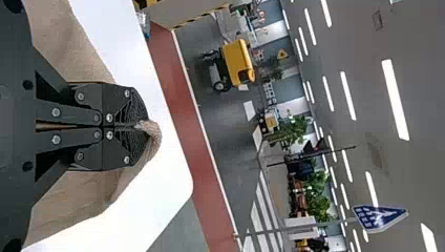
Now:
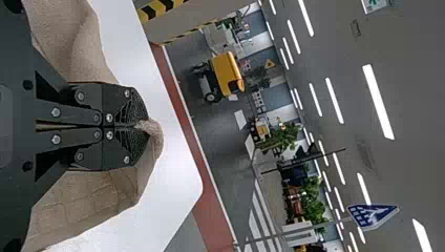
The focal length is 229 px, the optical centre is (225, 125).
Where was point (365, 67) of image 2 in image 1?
[385, 62]
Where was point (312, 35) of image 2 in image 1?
[329, 25]
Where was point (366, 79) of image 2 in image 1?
[385, 75]
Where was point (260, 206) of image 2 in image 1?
[264, 198]
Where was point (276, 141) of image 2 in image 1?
[285, 134]
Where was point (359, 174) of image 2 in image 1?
[368, 173]
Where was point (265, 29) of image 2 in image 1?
[280, 18]
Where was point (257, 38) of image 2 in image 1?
[272, 27]
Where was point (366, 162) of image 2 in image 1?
[376, 161]
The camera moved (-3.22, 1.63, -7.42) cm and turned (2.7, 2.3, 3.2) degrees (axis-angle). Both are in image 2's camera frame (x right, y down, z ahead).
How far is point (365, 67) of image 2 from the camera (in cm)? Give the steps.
Same point in image 1: (385, 62)
Lens distortion: small
Without the rotation = (385, 62) rotated by (-2.7, -2.3, -3.2) degrees = (367, 67)
Disparity in x = 367 - 365 = 2 px, too small to triangulate
Estimated depth: about 360.6 cm
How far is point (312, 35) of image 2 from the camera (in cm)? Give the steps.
Same point in image 1: (329, 25)
Lens distortion: small
Without the rotation = (329, 25) rotated by (-2.7, -2.3, -3.2) degrees = (311, 34)
Disparity in x = 311 - 312 = -1 px, too small to triangulate
Estimated depth: about 597.0 cm
